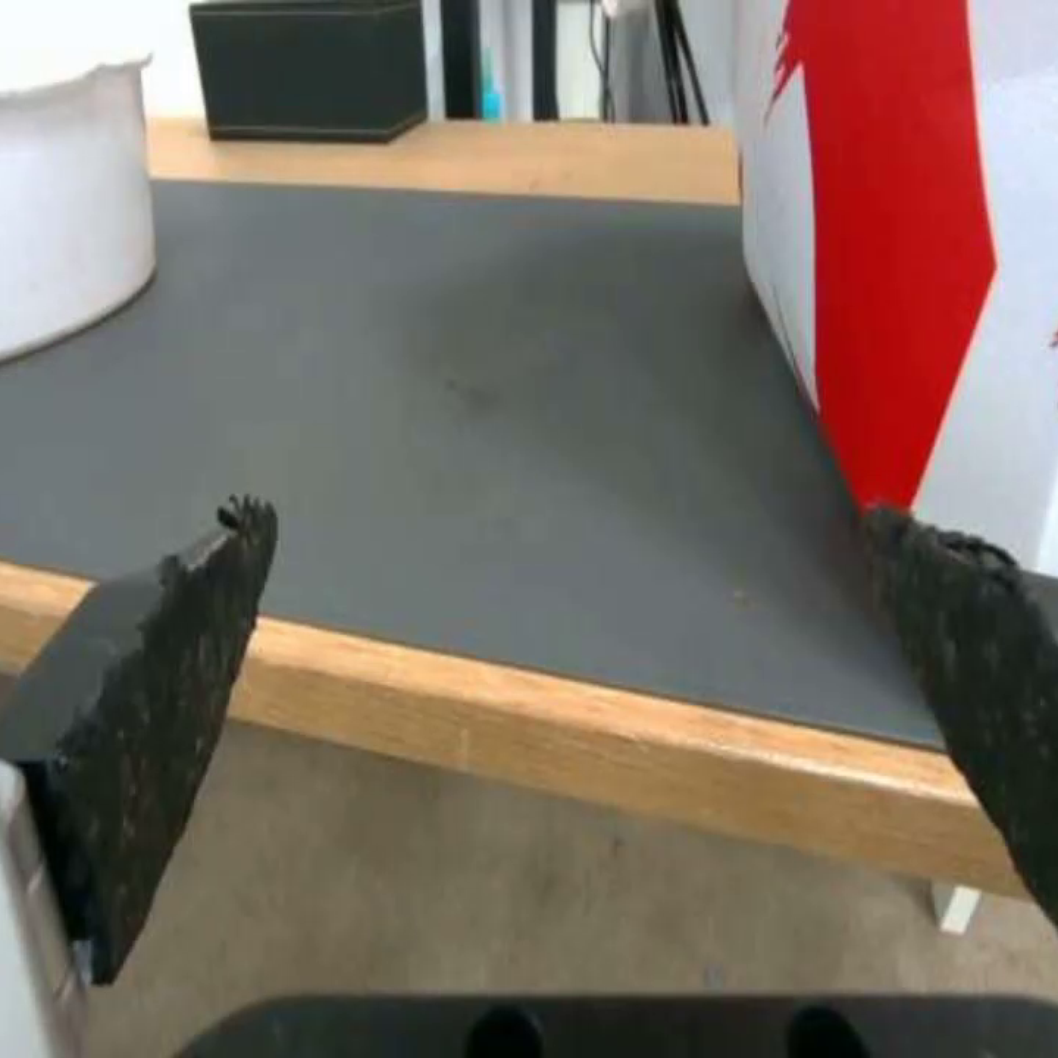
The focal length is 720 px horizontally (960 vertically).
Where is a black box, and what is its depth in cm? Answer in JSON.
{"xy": [293, 68], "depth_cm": 69.0}
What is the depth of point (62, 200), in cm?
33.5
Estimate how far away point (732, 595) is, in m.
0.219
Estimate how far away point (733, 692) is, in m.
0.194
